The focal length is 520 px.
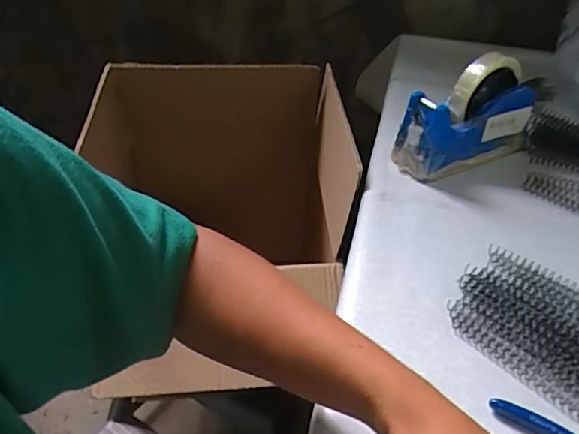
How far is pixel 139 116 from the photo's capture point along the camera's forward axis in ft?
2.681

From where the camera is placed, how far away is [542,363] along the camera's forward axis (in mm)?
402

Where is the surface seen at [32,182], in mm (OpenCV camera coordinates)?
(-112, -15, 229)

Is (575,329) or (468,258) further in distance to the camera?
(468,258)

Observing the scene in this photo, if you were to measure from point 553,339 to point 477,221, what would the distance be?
146mm

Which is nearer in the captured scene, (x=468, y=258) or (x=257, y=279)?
(x=257, y=279)

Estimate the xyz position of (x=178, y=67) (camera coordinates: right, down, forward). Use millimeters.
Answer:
(-156, -209, 736)

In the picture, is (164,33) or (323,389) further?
(164,33)

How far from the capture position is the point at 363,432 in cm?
35.3

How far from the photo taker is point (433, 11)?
94.3 centimetres

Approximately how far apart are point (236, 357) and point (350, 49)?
2.741ft

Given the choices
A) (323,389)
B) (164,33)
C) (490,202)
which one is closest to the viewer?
(323,389)

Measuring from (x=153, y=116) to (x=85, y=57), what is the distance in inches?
19.13

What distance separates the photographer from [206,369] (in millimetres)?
583

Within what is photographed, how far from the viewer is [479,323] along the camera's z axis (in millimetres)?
433

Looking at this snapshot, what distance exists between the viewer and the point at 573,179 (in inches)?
23.22

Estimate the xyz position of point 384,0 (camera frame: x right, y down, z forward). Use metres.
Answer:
(0.171, -0.388, 0.939)

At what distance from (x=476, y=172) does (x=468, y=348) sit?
0.821ft

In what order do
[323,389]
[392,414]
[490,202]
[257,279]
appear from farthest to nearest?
[490,202] → [257,279] → [323,389] → [392,414]

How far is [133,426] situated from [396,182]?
0.738 m

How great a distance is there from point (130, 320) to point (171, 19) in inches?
35.33

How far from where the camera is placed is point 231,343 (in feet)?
1.079

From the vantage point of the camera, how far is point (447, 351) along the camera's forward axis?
41.2 cm
